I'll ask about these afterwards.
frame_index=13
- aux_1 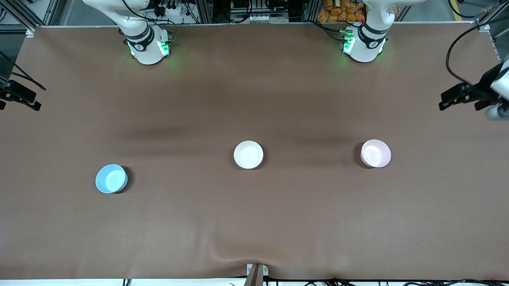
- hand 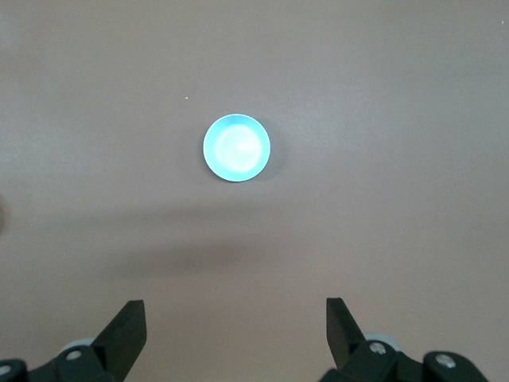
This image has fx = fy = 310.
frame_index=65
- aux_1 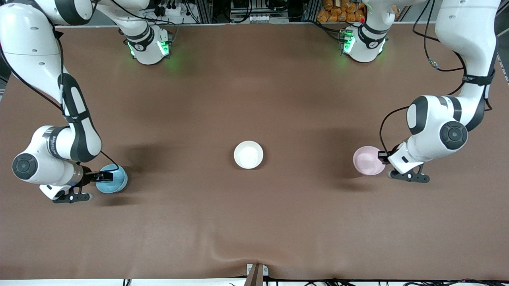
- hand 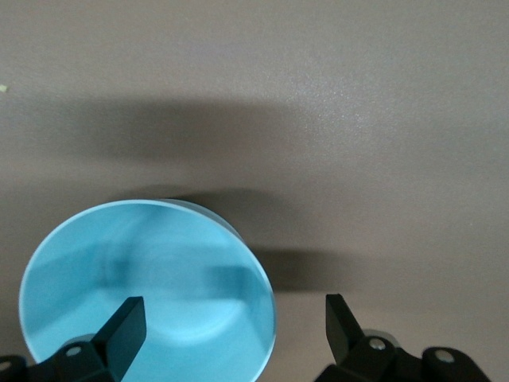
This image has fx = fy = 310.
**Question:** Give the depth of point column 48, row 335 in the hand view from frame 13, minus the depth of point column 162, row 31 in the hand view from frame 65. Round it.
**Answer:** 47 cm

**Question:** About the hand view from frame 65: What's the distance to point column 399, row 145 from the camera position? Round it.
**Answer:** 17 cm

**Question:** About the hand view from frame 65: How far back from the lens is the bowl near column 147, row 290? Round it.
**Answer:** 19 cm

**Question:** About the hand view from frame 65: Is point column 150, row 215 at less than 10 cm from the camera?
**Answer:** no

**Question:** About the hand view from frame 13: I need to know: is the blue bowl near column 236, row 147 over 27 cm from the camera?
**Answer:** yes

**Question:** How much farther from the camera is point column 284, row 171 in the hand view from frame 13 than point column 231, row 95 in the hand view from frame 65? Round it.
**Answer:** 43 cm

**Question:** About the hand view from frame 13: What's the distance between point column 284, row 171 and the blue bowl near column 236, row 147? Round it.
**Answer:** 10 cm

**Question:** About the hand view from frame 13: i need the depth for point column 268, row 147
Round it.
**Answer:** 56 cm

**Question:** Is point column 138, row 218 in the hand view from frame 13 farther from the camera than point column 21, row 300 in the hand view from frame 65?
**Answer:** yes

